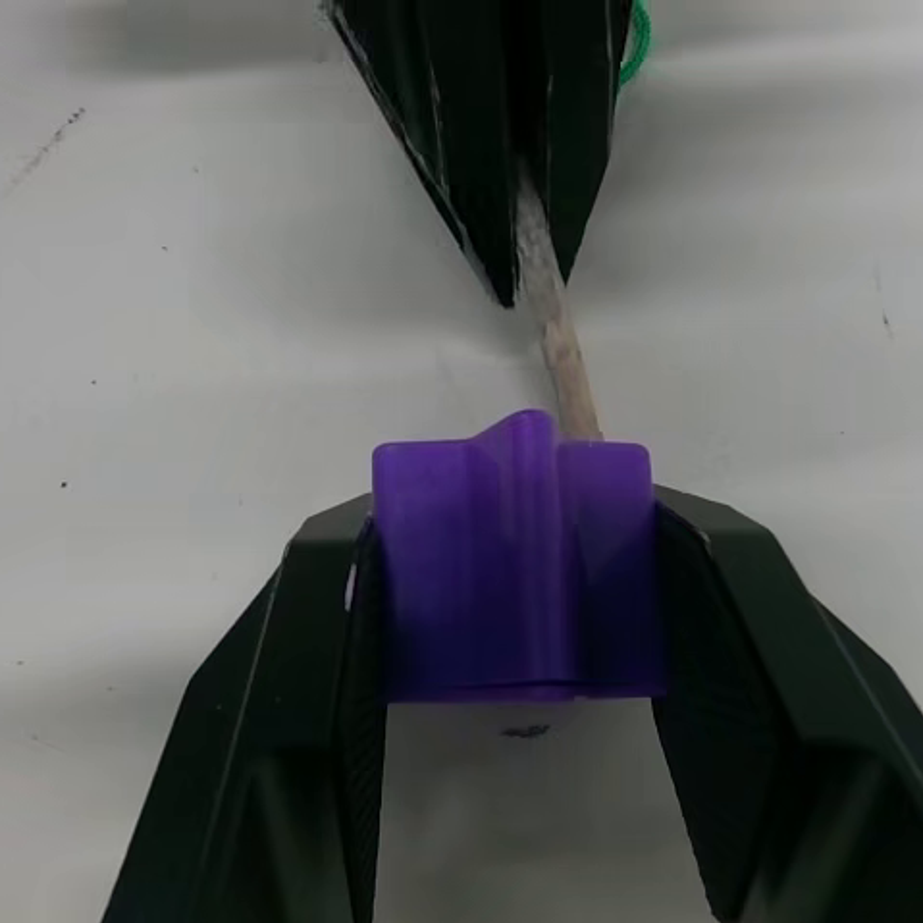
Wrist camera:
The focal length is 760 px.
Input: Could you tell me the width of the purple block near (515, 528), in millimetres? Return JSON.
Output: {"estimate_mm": 29}
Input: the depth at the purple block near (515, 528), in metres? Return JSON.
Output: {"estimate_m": 0.078}
